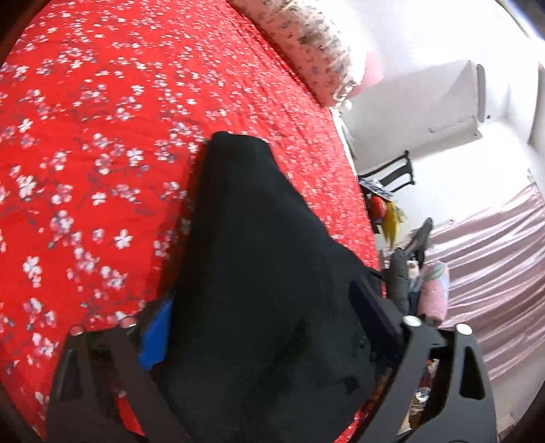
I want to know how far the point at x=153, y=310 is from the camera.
around 74 mm
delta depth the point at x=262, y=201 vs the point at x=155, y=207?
around 26 mm
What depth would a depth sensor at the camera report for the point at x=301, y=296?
around 140 mm
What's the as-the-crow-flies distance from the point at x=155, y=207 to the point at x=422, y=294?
around 1501 mm
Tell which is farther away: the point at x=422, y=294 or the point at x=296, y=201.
the point at x=422, y=294
